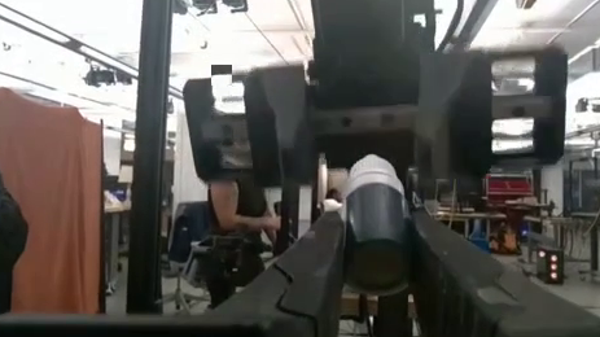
What's the depth to the spot at pixel <42, 289>, in m?
2.49 m.
Quick one: depth of the spot at pixel <275, 78>, in m?
0.20 m.
Please give distance of the spot at pixel <275, 78> from the spot at pixel <121, 100>. (in m)
5.66 m.
What's the z-distance of the spot at pixel <69, 188> from the camera, in m?
2.84 m.
